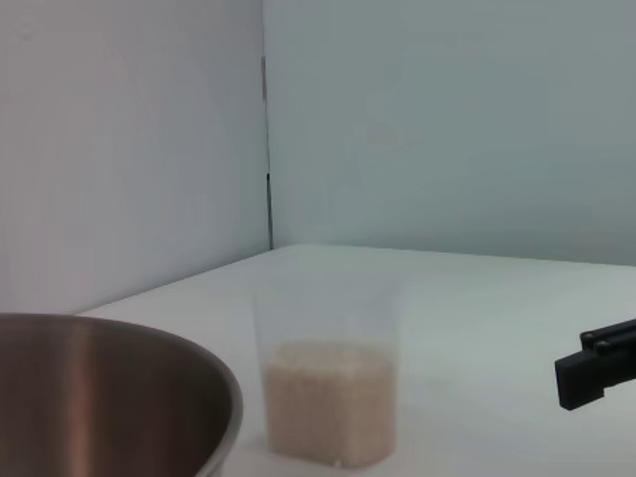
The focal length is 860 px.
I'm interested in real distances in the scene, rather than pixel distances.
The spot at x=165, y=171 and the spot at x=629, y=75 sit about 43.0 centimetres from each other.
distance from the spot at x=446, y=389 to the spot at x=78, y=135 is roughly 35.5 centimetres
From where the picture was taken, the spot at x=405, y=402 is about 45.9 centimetres away.
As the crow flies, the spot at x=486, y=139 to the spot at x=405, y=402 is 43.9 centimetres.
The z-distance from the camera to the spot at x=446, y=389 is 47.6 centimetres.
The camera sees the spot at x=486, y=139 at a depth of 84.0 centimetres.
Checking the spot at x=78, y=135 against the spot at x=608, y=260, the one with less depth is the spot at x=78, y=135.
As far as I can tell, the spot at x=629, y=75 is 78.4 centimetres from the camera.
